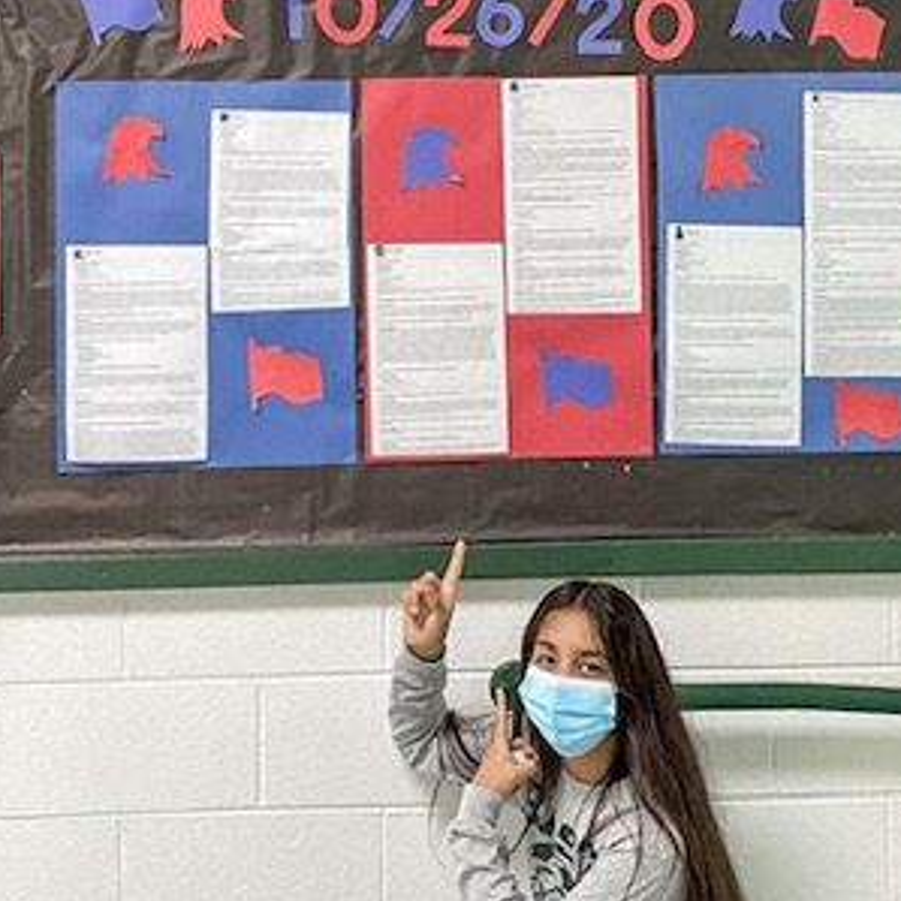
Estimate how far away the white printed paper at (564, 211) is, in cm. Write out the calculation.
Edge pixels: (573, 78), (573, 316)
Physical span ~ 33.2 cm
Span in the image = 316 - 78 = 238 px
Focal length ~ 1640 px
Depth = focal length * physical span / span in the image = 1640 * 33.2 / 238 = 228.8 cm
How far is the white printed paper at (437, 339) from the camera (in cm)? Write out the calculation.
Edge pixels: (433, 243), (439, 459)
Physical span ~ 29.8 cm
Span in the image = sqrt((439 - 433)**2 + (459 - 243)**2) = 216 px
Depth = focal length * physical span / span in the image = 1640 * 29.8 / 216 = 226.3 cm
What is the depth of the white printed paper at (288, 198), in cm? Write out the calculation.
Edge pixels: (279, 110), (279, 311)
Physical span ~ 27.7 cm
Span in the image = 311 - 110 = 201 px
Depth = focal length * physical span / span in the image = 1640 * 27.7 / 201 = 226.0 cm
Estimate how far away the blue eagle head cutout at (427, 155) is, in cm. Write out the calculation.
Edge pixels: (431, 127), (431, 188)
Physical span ~ 8.4 cm
Span in the image = 188 - 127 = 61 px
Depth = focal length * physical span / span in the image = 1640 * 8.4 / 61 = 225.8 cm
